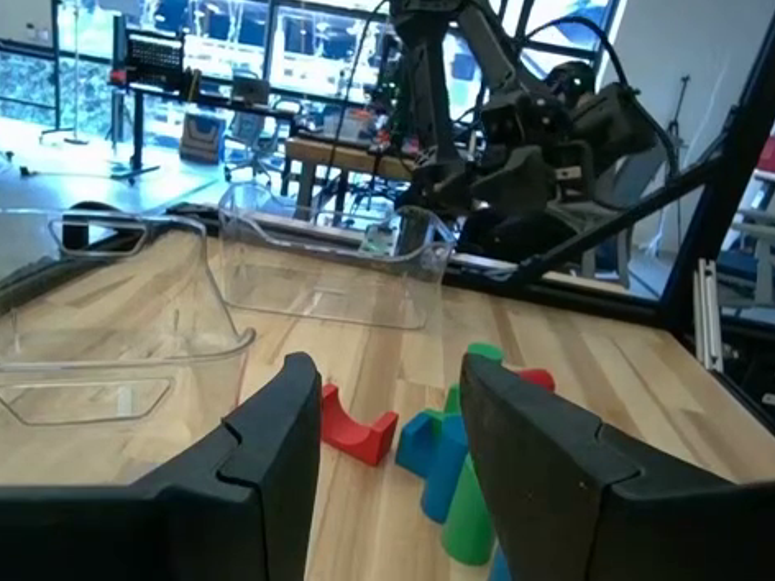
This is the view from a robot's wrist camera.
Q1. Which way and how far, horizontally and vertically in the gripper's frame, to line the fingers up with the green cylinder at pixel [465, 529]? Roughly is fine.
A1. You'd move 6 centimeters to the right and 17 centimeters down.

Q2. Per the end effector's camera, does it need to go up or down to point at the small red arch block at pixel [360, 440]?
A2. That's a move down.

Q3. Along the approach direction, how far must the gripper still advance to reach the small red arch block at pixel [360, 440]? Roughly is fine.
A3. 21 centimeters from the fingertips.

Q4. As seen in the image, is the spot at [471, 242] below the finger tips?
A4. No.

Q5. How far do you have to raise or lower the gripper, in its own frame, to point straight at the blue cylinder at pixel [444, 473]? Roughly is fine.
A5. The gripper's vertical error to the blue cylinder at pixel [444, 473], expressed in its own frame, is 16 centimeters down.

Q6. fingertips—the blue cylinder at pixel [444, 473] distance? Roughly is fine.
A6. About 24 centimeters straight-line.

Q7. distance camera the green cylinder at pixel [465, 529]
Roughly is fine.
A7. That's 29 centimeters.

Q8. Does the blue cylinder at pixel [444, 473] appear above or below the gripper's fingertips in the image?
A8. In the image, the blue cylinder at pixel [444, 473] is below the gripper's fingertips.

